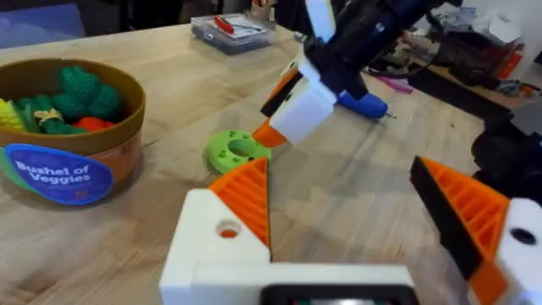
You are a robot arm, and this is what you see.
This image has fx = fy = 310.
How far does the disc seen at x=238, y=151 lie from the point of view of this shot?

About 0.443 m

How far does the spot at x=470, y=254 lie from the point of view of this shot?

About 0.114 m

How far does the spot at x=30, y=174 lie from the point of view of this shot?

About 0.263 m

How far does the spot at x=368, y=235 lie from the point of view of this shot?

About 0.388 m

